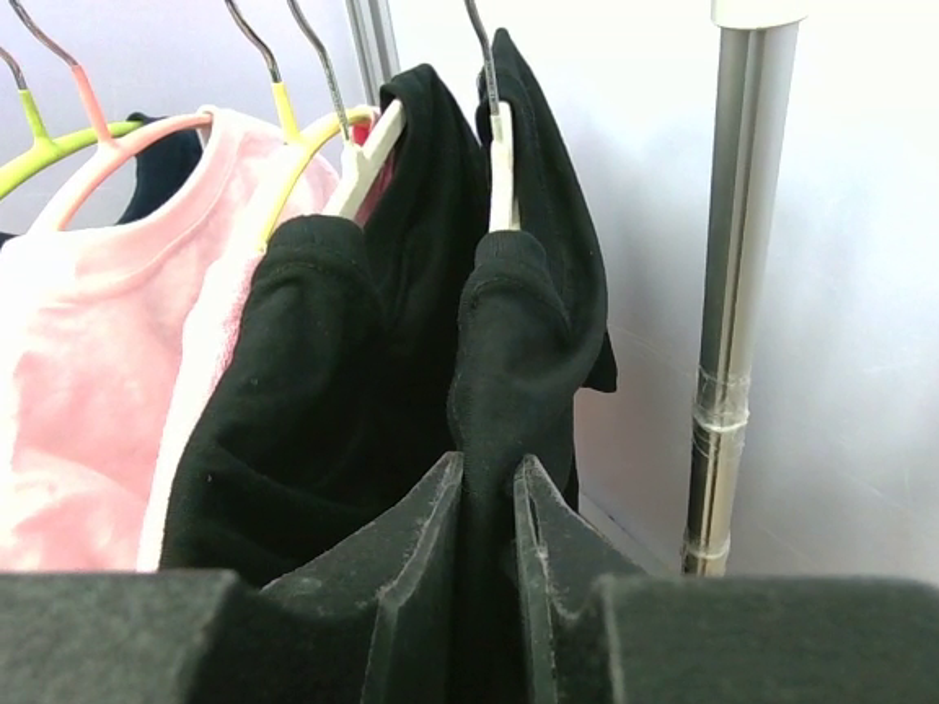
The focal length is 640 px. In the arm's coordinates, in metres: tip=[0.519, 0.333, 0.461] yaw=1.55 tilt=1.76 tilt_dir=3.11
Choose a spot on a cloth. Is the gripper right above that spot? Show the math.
Cloth: at (95, 302)
Spot straight below the gripper: (489, 470)
Error right in the picture ~ -0.152 m
Error up in the picture ~ 0.100 m
Picture right, in the arm's axes = (cos(yaw), sin(yaw)) = (cos(1.55), sin(1.55)) = (0.021, 1.000)
Picture up, in the arm's axes = (-sin(yaw), cos(yaw)) = (-1.000, 0.021)
Move = error right * picture right + error up * picture up = -0.152 * (0.021, 1.000) + 0.100 * (-1.000, 0.021) = (-0.103, -0.150) m
Target = tip + move = (0.519, 0.333) + (-0.103, -0.150) = (0.416, 0.183) m
Length of the move = sqrt((-0.103)**2 + (-0.150)**2) = 0.182 m
Lined up (within 0.02 m)? 0.182 >= 0.02, so no
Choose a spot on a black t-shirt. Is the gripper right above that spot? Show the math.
Black t-shirt: at (168, 162)
Spot straight below the gripper: (489, 470)
Error right in the picture ~ -0.165 m
Error up in the picture ~ 0.208 m
Picture right, in the arm's axes = (cos(yaw), sin(yaw)) = (cos(1.55), sin(1.55)) = (0.021, 1.000)
Picture up, in the arm's axes = (-sin(yaw), cos(yaw)) = (-1.000, 0.021)
Move = error right * picture right + error up * picture up = -0.165 * (0.021, 1.000) + 0.208 * (-1.000, 0.021) = (-0.211, -0.161) m
Target = tip + move = (0.519, 0.333) + (-0.211, -0.161) = (0.308, 0.172) m
Length of the move = sqrt((-0.211)**2 + (-0.161)**2) = 0.265 m
Lined up (within 0.02 m)? 0.265 >= 0.02, so no
